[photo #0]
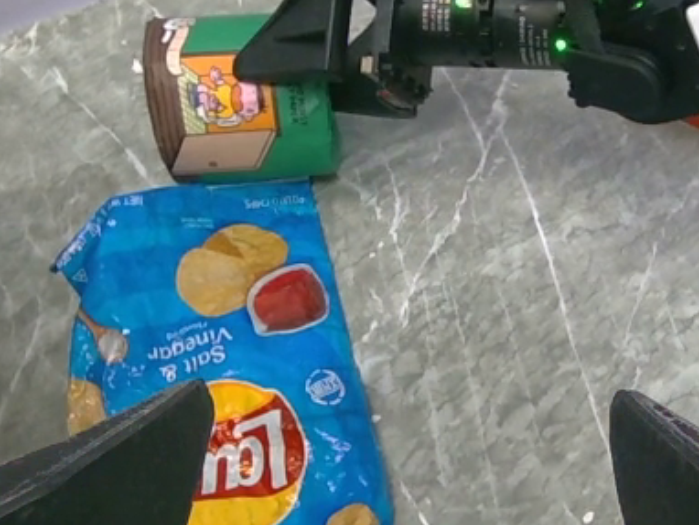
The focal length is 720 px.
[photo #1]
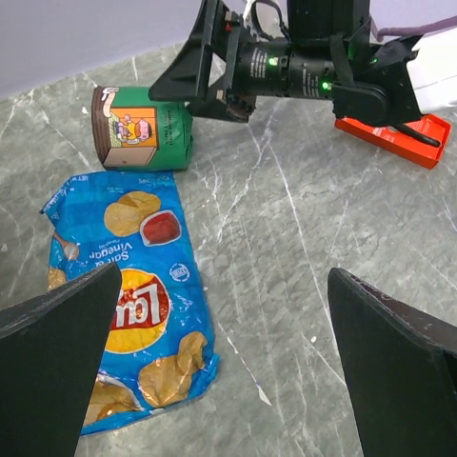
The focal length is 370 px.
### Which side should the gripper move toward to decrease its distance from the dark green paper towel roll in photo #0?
Left

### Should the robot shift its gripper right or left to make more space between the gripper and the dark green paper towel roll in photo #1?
Right

